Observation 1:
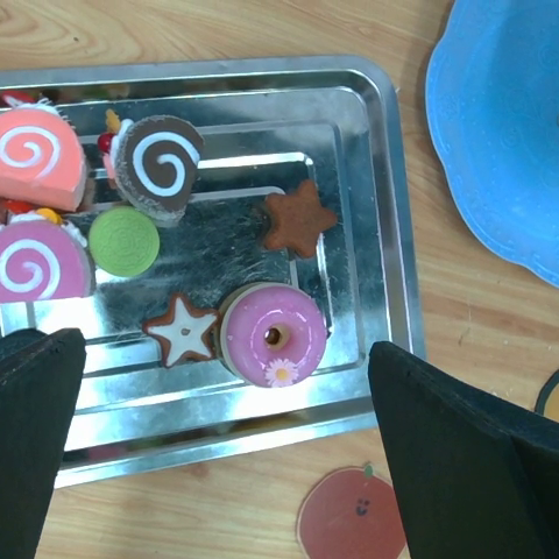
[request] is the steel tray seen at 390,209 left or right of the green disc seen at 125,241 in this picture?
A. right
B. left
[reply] A
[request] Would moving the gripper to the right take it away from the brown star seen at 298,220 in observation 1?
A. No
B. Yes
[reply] A
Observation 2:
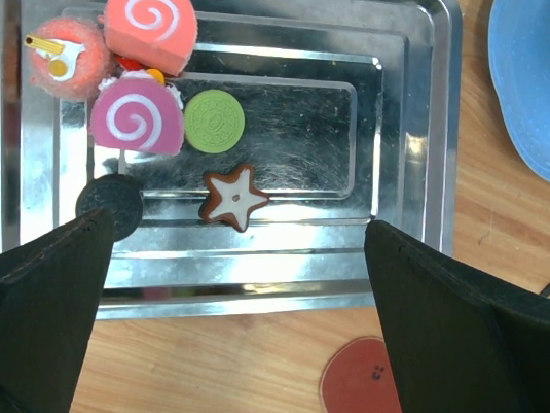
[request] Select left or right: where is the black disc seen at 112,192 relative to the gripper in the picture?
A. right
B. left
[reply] B
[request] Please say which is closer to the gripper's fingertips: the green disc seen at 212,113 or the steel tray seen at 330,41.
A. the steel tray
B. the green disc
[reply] B
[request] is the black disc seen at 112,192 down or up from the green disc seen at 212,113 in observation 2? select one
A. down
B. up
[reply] A
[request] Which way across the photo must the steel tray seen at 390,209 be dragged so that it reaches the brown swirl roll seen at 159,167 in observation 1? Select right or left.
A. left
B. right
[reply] A
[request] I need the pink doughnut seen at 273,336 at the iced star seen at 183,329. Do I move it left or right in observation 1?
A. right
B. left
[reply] B
